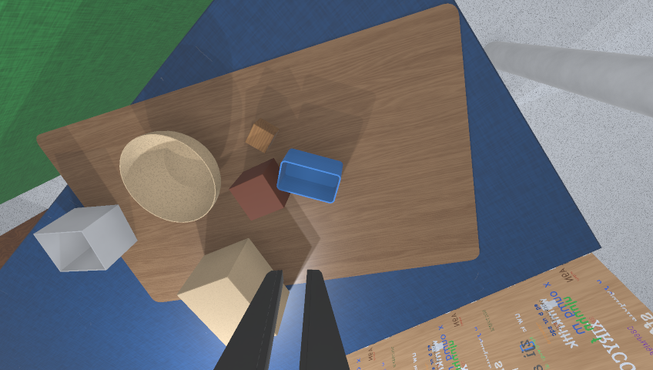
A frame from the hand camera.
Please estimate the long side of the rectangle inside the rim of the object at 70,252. Approx. 0.078 m.
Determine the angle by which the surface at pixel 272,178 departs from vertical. Approx. 0°.
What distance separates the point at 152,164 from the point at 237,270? Approx. 0.186 m.
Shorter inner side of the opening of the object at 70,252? Approx. 0.068 m.
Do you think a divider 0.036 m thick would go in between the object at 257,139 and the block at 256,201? No.
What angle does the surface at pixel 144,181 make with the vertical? Approx. 23°.
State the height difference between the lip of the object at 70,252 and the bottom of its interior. Approx. 0.068 m.
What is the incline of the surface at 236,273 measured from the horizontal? Approx. 90°.
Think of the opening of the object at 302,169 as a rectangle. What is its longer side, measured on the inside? Approx. 0.072 m.
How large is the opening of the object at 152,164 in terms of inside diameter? Approx. 0.120 m.
